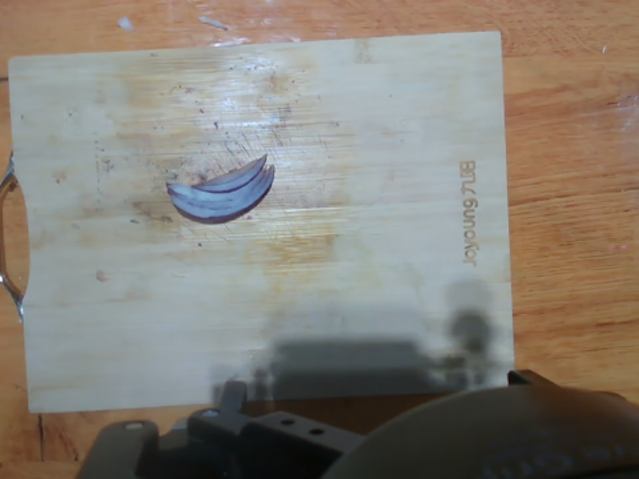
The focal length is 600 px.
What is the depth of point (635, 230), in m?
0.416
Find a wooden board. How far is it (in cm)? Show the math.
Position in the image: (321, 298)
Edges: (29, 235), (507, 209)
Apparent size = √((507 - 29)² + (235 - 209)²) = 479 px
Actual size ≈ 32.3 cm
Distance from the camera = focal length · actual size / apparent size = 600 · 32.3 / 479 = 40.5 cm
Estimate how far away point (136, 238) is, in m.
0.407
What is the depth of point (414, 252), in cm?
40.8
